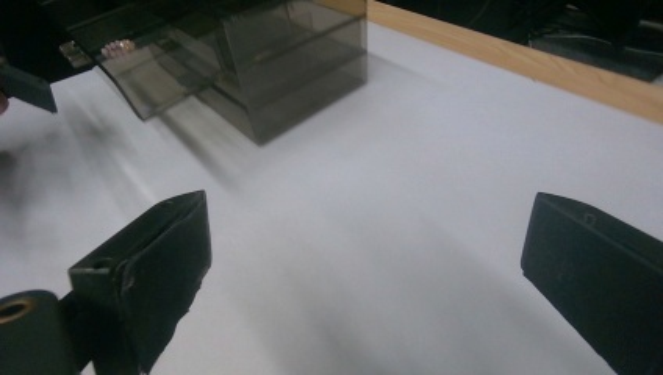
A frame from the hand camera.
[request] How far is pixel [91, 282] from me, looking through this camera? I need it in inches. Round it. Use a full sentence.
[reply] The range from the camera to pixel [91, 282] is 2 in.
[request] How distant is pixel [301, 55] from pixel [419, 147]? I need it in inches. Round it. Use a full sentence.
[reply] From pixel [419, 147] to pixel [301, 55] it is 5 in.
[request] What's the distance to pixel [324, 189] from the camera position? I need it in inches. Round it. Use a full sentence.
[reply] The range from the camera to pixel [324, 189] is 10 in.
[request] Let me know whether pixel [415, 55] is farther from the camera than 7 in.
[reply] Yep
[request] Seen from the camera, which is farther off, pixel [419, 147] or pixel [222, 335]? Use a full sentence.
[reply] Between pixel [419, 147] and pixel [222, 335], the one lying at greater depth is pixel [419, 147].
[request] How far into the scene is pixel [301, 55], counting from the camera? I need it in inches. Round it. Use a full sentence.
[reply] In this image, the depth of pixel [301, 55] is roughly 11 in.
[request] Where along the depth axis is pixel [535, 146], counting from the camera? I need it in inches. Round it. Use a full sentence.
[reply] The camera is separated from pixel [535, 146] by 10 in.
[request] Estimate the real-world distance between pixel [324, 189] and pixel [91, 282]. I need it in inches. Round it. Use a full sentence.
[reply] As the crow flies, pixel [324, 189] to pixel [91, 282] is 8 in.
